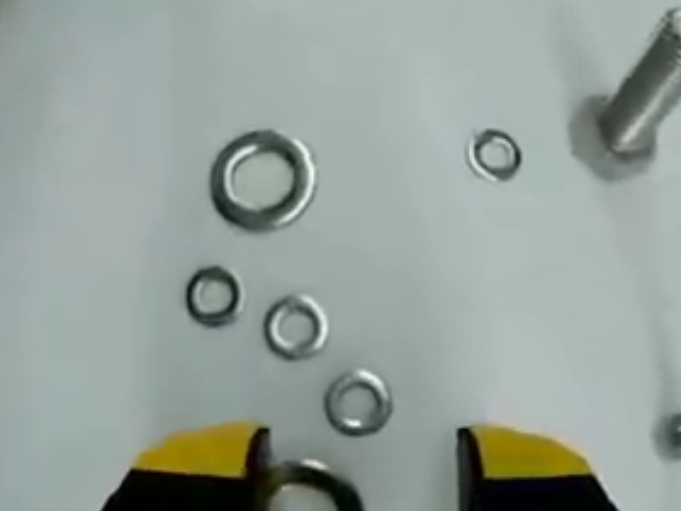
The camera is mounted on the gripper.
### If a pointer landed on the large bolt @ (679, 49) when it was meant for the small washer @ (356, 383), which direction would correct it, left or right?
left

### To centre the large bolt @ (679, 49) in the shot, which way should the camera pan, left or right?
right

